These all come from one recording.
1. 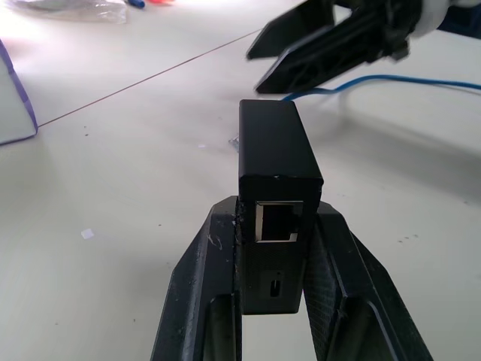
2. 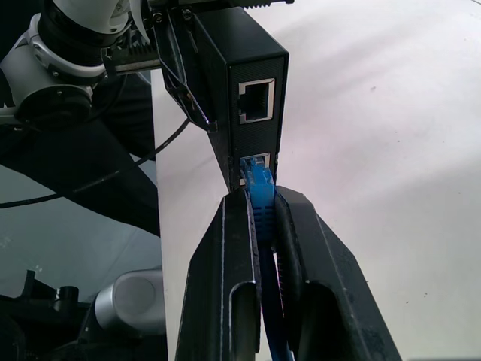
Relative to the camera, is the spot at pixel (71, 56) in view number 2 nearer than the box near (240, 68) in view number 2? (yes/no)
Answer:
no
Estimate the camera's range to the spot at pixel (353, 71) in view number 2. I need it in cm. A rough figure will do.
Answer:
29
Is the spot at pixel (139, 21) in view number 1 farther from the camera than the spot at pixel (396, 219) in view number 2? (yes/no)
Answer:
yes
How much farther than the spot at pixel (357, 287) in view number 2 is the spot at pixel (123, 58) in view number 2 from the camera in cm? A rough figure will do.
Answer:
11
